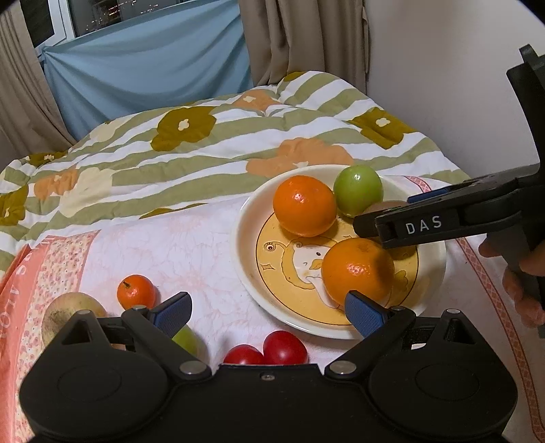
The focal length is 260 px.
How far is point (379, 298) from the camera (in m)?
0.175
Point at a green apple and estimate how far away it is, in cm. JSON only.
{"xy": [358, 186], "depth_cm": 23.5}
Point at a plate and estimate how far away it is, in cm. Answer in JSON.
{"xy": [277, 265], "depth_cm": 23.5}
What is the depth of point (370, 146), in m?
0.665
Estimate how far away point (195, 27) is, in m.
0.941
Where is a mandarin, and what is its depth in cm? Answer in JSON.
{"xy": [303, 203], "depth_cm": 22.5}
